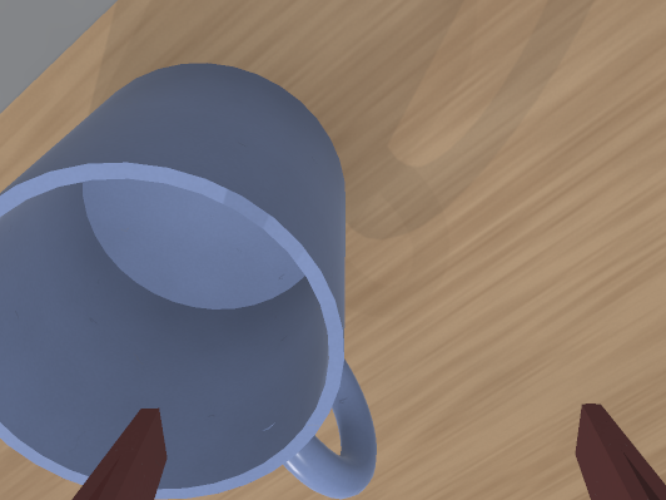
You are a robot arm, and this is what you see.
* **deeper object, the mug at (168, 291) vs the spot at (33, 281):** The mug at (168, 291).
* **depth to the spot at (319, 379):** 15.3cm.
* **how much farther the spot at (547, 396) is than the spot at (476, 112):** 4.5cm.
